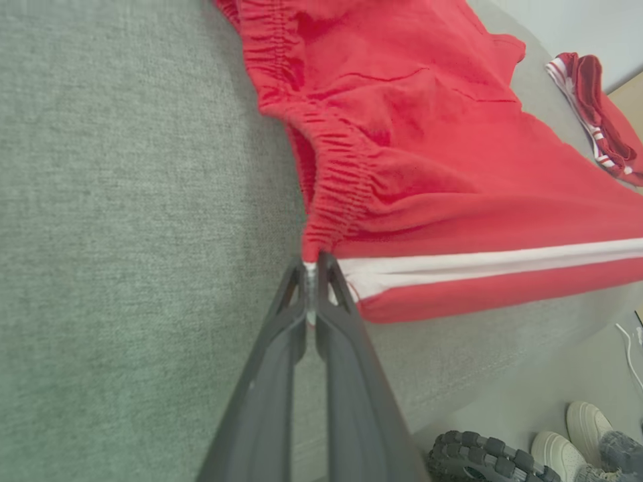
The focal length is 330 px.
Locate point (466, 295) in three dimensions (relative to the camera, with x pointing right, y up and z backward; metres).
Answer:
(0.074, -0.028, -0.167)

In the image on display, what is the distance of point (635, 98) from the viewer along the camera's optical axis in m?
1.059

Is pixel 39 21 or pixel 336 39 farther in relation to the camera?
pixel 336 39

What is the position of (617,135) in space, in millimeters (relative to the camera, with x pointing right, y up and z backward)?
(345, 123, -381)

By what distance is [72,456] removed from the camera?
0.083 meters

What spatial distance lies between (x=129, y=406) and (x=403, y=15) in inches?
10.24

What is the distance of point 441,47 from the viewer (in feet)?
0.763

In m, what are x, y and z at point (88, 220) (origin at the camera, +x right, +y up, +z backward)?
(-0.076, 0.007, -0.102)

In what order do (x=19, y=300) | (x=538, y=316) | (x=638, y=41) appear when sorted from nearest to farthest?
(x=19, y=300)
(x=538, y=316)
(x=638, y=41)

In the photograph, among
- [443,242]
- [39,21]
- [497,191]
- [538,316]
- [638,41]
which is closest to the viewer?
[39,21]

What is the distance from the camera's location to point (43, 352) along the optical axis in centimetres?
8.6

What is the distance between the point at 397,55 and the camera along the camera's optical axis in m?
0.213

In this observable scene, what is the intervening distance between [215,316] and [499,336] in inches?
6.74

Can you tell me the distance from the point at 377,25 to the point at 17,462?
26.3cm

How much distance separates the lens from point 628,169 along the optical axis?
0.390 metres

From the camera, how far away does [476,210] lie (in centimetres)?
18.3

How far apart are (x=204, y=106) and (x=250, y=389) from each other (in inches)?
4.68

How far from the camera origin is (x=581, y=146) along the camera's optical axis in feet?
1.166

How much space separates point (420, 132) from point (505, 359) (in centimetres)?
14.9

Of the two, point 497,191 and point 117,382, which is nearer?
point 117,382

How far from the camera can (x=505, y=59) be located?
31.1 centimetres

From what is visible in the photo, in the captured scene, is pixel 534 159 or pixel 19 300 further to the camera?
pixel 534 159

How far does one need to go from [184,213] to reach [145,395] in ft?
0.208
